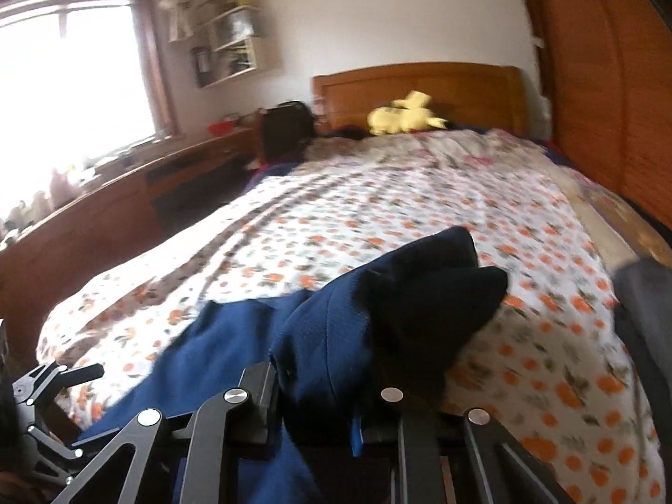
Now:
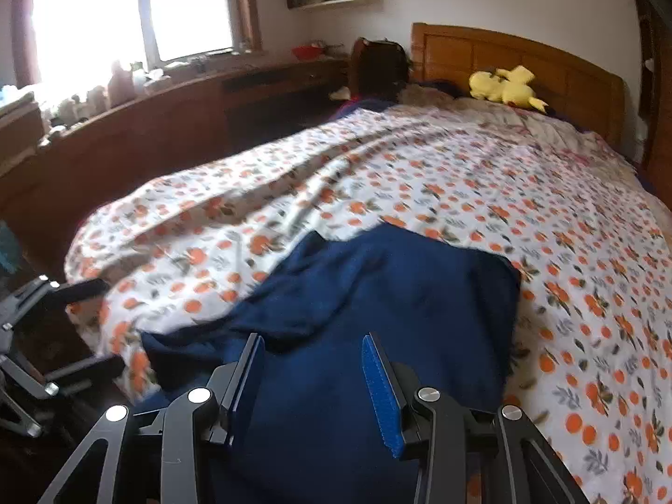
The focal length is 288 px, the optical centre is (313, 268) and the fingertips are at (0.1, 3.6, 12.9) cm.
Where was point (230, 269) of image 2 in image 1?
[154, 338]
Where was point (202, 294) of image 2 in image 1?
[135, 359]
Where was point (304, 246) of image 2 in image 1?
[204, 312]
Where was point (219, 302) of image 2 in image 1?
[146, 362]
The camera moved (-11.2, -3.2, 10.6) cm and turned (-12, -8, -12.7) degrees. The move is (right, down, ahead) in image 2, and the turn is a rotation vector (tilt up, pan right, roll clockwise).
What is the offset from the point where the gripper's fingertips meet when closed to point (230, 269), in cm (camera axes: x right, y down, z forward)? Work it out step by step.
Match in image 1: (154, 338)
Lens distortion: too large to triangulate
Depth by eye: about 35.9 cm
Right of the camera: about -10.7 cm
Down from the camera: about 0.2 cm
Offset = (right, down, depth) - fingertips = (-10.7, 0.2, 35.9) - (0.1, 3.6, 12.9) = (-10.8, -3.4, 23.0) cm
Would the fingertips close on that exact spot? no
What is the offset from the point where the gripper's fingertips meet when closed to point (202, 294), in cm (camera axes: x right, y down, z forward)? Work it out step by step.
Match in image 1: (135, 359)
Lens distortion: too large to triangulate
Depth by eye: about 32.0 cm
Right of the camera: about -13.1 cm
Down from the camera: about 3.1 cm
Offset = (right, down, depth) - fingertips = (-13.1, 3.1, 32.0) - (0.1, 3.6, 12.9) = (-13.2, -0.5, 19.1) cm
Would the fingertips close on that exact spot? no
